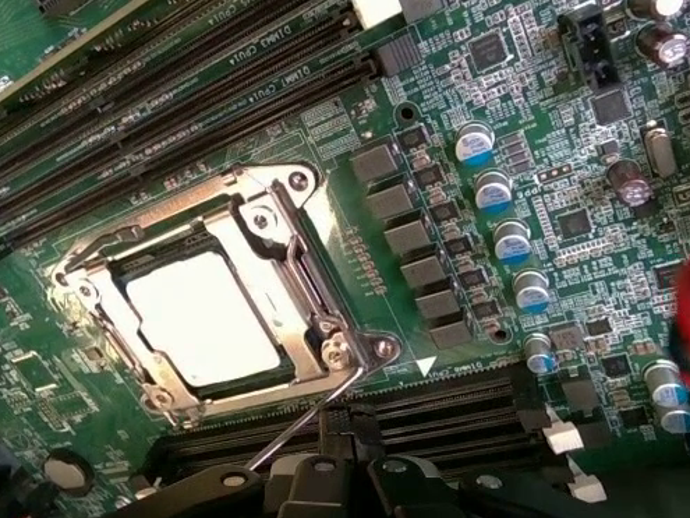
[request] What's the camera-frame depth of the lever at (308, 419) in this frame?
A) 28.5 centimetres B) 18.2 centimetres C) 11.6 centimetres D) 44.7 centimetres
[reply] B
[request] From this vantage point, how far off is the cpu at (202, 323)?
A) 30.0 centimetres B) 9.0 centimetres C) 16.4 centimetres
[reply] C
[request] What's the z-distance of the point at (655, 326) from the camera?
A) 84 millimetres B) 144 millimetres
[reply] B
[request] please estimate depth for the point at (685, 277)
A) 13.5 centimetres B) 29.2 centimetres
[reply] A
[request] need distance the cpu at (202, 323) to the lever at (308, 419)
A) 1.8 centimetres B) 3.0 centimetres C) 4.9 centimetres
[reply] C
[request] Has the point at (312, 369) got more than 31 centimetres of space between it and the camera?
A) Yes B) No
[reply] B
